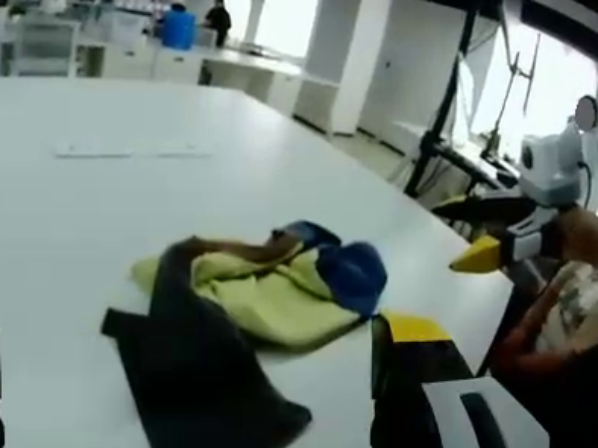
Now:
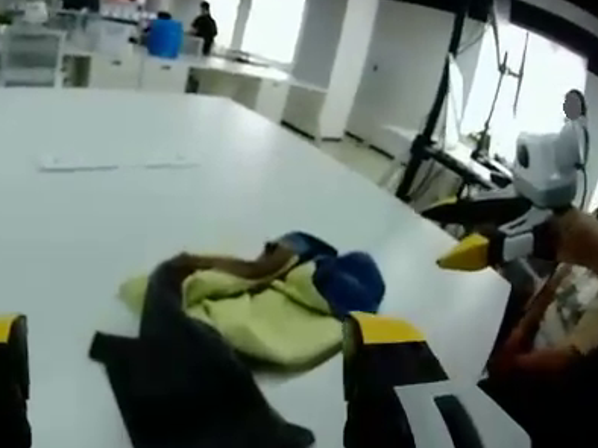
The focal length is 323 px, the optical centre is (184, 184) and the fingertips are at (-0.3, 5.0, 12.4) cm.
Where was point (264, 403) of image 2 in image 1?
[266, 381]
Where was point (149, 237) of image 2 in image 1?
[160, 222]
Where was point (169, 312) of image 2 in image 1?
[178, 291]
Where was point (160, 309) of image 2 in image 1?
[170, 288]
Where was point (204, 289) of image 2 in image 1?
[211, 270]
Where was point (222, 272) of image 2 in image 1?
[229, 255]
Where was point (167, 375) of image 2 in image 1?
[175, 350]
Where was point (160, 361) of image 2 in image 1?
[168, 337]
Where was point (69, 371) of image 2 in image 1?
[80, 346]
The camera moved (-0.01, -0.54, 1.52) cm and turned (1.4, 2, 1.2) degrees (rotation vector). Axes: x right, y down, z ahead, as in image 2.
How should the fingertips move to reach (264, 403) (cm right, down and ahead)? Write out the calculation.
In image 1: (266, 381)
Lens distortion: too large to triangulate
Estimated depth ≈ 19.8 cm
Right of the camera ≈ 6.1 cm
Down from the camera ≈ 16.5 cm
Offset = (right, down, depth) − fingertips = (6.1, 16.5, 19.8) − (-0.3, 5.0, 12.4) = (6.4, 11.5, 7.4) cm
Between the fingers? no
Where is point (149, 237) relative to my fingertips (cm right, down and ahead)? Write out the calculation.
In image 1: (160, 222)
Lens distortion: small
Corrected for the turn = (160, 222) rotated by (-1.4, -2, -1.2) degrees = (149, 231)
Disparity in y = 231 − 237 = -6 px, too small to triangulate
Estimated depth ≈ 37.5 cm
Right of the camera = (x − centre x) × depth / focal length = (149 − 184) × 37.5 / 323 = -4.1 cm
Down from the camera = (y − centre y) × depth / focal length = (237 − 184) × 37.5 / 323 = 6.2 cm
Offset = (right, down, depth) − fingertips = (-4.1, 6.2, 37.5) − (-0.3, 5.0, 12.4) = (-3.8, 1.2, 25.1) cm
Between the fingers? no
